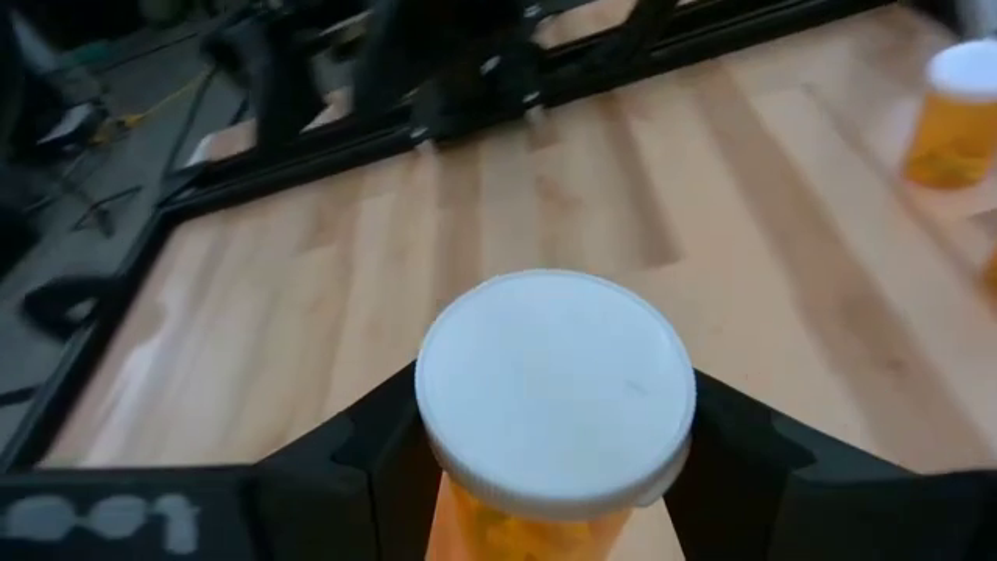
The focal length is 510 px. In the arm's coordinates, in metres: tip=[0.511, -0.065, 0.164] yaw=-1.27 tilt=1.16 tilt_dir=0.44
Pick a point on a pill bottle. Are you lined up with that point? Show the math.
Pill bottle: at (555, 409)
Spot straight below the gripper: (549, 375)
Gap right in the picture ≈ 0.004 m
Gap up in the picture ≈ -0.023 m
Picture right, in the arm's axes = (cos(yaw), sin(yaw)) = (cos(-1.27), sin(-1.27)) = (0.296, -0.955)
Picture up, in the arm's axes = (-sin(yaw), cos(yaw)) = (0.955, 0.296)
Move = gap right * picture right + gap up * picture up = 0.004 * (0.296, -0.955) + (-0.023) * (0.955, 0.296) = (-0.021, -0.011) m
New position = tip + move = (0.511, -0.065) + (-0.021, -0.011) = (0.490, -0.076) m
Length of the move = sqrt((-0.021)^2 + (-0.011)^2) = 0.024 m
Lined up (within 0.02 m)? 0.024 >= 0.02, so no
